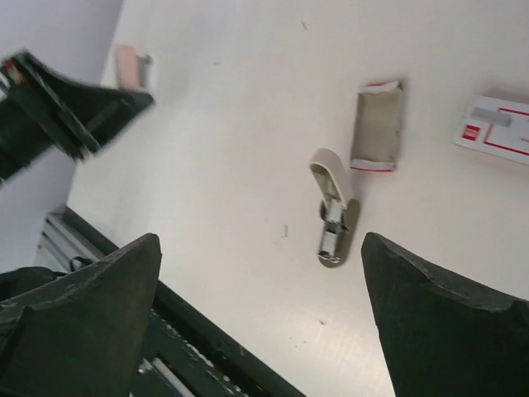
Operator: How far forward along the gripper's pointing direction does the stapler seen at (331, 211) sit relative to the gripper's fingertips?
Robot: about 4.2 in
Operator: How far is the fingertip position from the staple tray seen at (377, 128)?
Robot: about 8.3 in
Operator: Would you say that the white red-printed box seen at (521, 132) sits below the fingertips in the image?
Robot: no
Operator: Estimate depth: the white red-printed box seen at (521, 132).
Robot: about 9.4 in
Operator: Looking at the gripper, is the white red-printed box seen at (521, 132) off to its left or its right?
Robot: right
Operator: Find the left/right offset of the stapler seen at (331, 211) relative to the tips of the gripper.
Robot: right: 2.4 in
